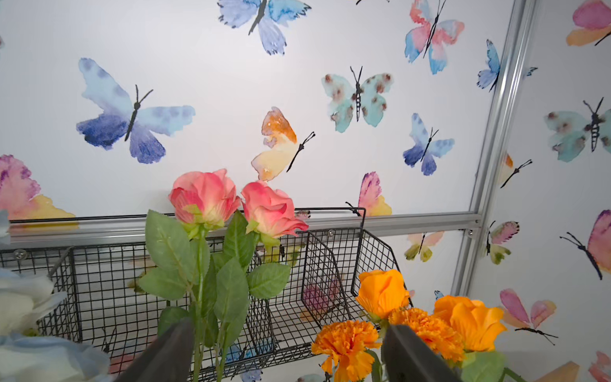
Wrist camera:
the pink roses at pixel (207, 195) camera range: 27 centimetres
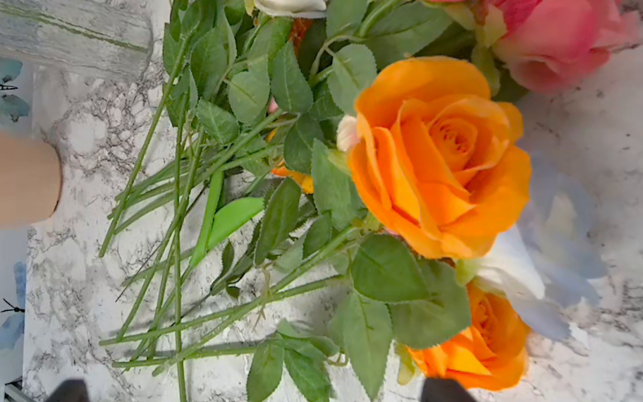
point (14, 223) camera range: 60 centimetres
